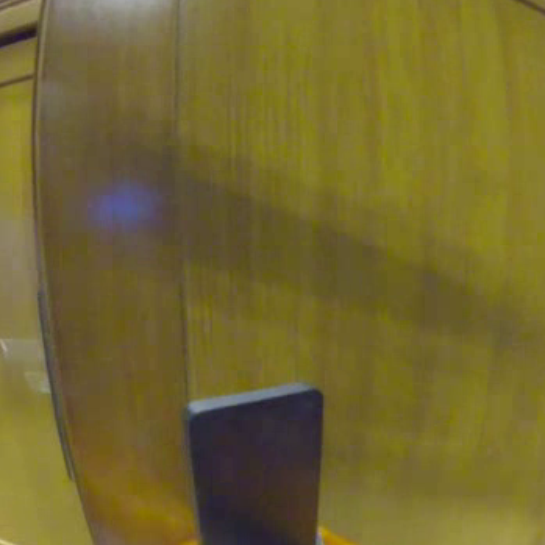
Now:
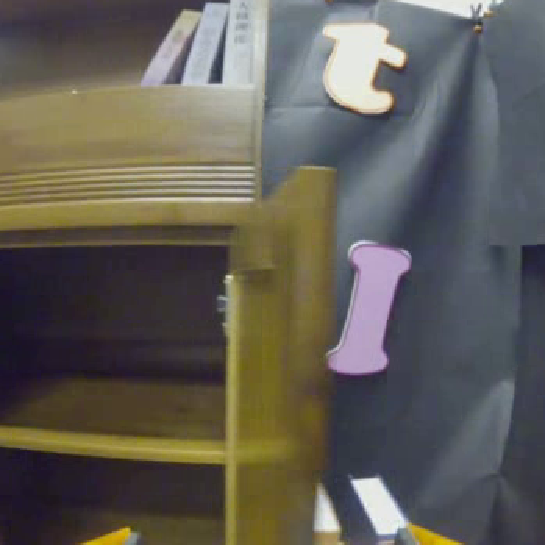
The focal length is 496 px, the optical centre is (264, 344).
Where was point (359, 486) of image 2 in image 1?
out of view
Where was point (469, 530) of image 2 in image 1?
out of view
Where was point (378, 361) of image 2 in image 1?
out of view
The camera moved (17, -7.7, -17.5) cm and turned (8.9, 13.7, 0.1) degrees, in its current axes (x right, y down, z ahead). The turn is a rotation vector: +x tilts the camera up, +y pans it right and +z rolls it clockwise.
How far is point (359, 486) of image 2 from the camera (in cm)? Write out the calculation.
In image 1: out of view, so can't triangulate
Depth ≈ 58.4 cm
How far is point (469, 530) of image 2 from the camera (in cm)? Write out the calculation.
In image 1: out of view, so can't triangulate
Depth ≈ 105.6 cm
